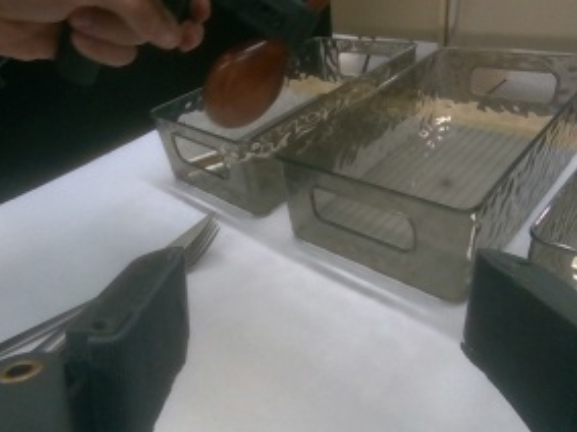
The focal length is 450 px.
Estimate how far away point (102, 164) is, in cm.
54.9
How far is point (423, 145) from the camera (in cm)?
45.2
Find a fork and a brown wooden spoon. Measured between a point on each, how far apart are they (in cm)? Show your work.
Fork: pixel (196, 239), depth ~ 38.3 cm
Brown wooden spoon: pixel (243, 82), depth ~ 25.9 cm
Difference in the image plane ~ 10.5 cm
Depth difference = 38.3 - 25.9 = 12.4 cm
Total distance = sqrt(difference in the image plane**2 + depth difference**2) = sqrt(10.5**2 + 12.4**2) = 16.2 cm
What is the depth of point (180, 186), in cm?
47.5
